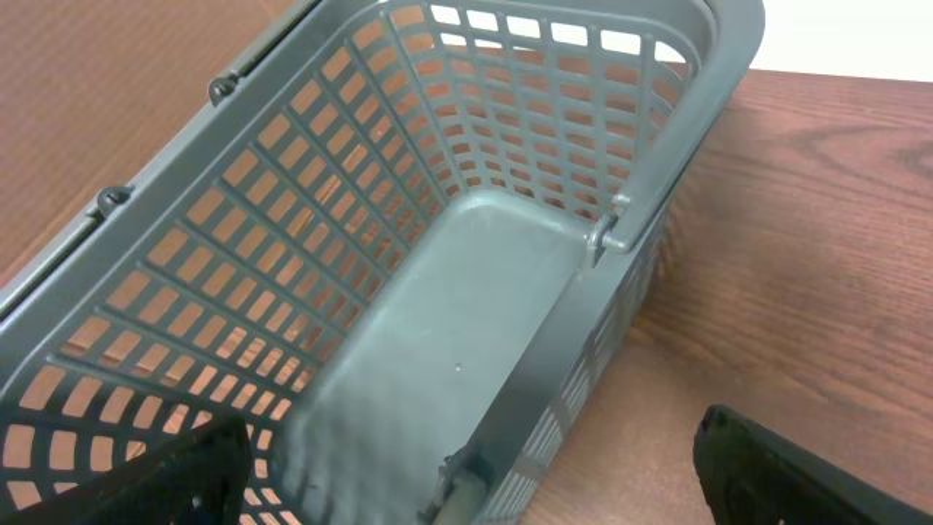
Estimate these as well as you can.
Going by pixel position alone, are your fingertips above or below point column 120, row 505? above
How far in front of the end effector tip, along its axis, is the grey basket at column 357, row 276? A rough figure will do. approx. 34 cm
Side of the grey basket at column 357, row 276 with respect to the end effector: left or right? left
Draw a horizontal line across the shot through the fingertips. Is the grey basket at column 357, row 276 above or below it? above
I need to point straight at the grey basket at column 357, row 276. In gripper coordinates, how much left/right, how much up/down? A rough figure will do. left by 11 cm; down by 14 cm
